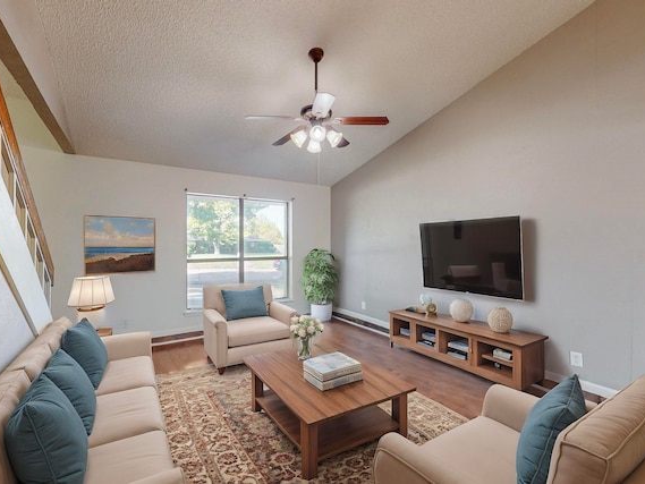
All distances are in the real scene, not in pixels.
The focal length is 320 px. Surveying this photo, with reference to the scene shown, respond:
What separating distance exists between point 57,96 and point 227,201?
8.24ft

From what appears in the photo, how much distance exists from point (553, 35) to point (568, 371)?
124 inches

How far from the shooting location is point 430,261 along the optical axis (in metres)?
4.15

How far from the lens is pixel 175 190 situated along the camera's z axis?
183 inches

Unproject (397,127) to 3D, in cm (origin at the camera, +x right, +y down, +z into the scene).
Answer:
(101, -155, 441)

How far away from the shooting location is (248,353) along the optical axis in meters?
3.39

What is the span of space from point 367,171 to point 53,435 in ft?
15.9

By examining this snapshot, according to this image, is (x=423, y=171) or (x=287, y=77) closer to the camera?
(x=287, y=77)

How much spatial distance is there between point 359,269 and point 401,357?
1.88 meters

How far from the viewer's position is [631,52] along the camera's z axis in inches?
105

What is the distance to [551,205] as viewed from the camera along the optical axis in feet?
10.4

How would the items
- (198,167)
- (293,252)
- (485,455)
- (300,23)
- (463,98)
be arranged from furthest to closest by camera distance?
(293,252) > (198,167) > (463,98) > (300,23) > (485,455)

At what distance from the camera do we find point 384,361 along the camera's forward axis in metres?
3.82

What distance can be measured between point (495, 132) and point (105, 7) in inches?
147

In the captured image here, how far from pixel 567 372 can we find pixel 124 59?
4.85 m

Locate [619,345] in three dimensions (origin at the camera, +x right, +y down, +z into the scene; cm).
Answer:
(247, 86, 275)

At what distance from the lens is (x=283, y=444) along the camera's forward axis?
2205 mm

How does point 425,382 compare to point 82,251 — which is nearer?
point 425,382

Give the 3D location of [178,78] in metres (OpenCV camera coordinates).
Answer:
(-1.37, -1.55, 3.06)

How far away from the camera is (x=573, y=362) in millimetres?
3025

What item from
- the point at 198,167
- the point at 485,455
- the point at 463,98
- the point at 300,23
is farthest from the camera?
the point at 198,167

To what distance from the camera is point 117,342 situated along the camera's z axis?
8.75 ft

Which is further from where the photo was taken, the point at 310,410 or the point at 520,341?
the point at 520,341
